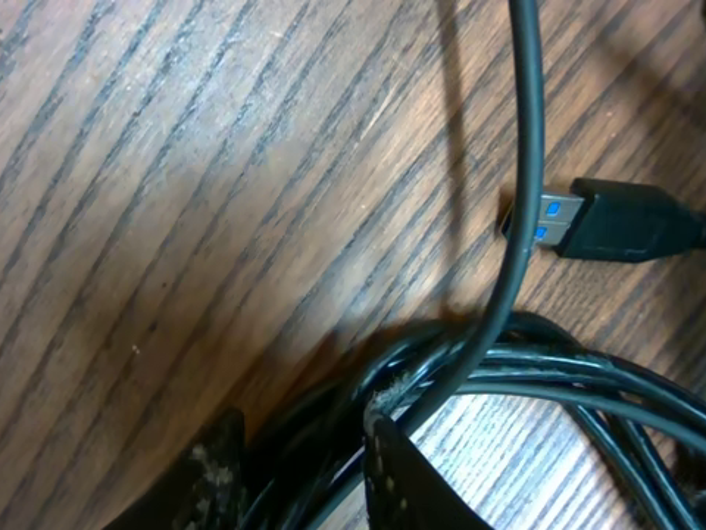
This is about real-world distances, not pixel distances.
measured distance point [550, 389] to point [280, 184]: 7.4 centimeters
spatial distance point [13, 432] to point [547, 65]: 13.3 centimeters
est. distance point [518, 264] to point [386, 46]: 5.0 centimeters
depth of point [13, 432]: 8.8 centimeters
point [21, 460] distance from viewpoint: 8.9 centimeters
